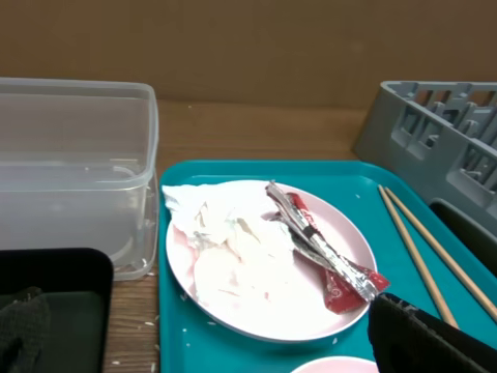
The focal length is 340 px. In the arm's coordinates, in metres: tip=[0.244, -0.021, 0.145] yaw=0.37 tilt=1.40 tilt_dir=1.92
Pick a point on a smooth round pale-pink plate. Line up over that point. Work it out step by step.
Smooth round pale-pink plate: pixel (297, 320)
Spot straight below the gripper: below the image
Error right in the image ~ 0.084 m
Error up in the image ~ 0.093 m
Image right, in the arm's axes = (cos(yaw), sin(yaw)) = (cos(0.37), sin(0.37)) = (0.932, 0.362)
Image up, in the arm's axes = (-sin(yaw), cos(yaw)) = (-0.362, 0.932)
Move = error right * image right + error up * image up = 0.084 * (0.932, 0.362) + 0.093 * (-0.362, 0.932) = (0.045, 0.117) m
Goal = tip + move = (0.244, -0.021) + (0.045, 0.117) = (0.289, 0.096) m
Length of the move = sqrt(0.045**2 + 0.117**2) = 0.125 m
Lined up to begin with (within 0.02 m)? 0.125 >= 0.02, so no
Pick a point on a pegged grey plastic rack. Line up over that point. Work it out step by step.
Pegged grey plastic rack: pixel (451, 133)
Spot straight below the gripper: below the image
Error right in the image ~ 0.267 m
Error up in the image ~ 0.268 m
Image right, in the arm's axes = (cos(yaw), sin(yaw)) = (cos(0.37), sin(0.37)) = (0.932, 0.362)
Image up, in the arm's axes = (-sin(yaw), cos(yaw)) = (-0.362, 0.932)
Move = error right * image right + error up * image up = 0.267 * (0.932, 0.362) + 0.268 * (-0.362, 0.932) = (0.152, 0.346) m
Goal = tip + move = (0.244, -0.021) + (0.152, 0.346) = (0.396, 0.325) m
Length of the move = sqrt(0.152**2 + 0.346**2) = 0.378 m
Lined up to begin with (within 0.02 m)? 0.378 >= 0.02, so no
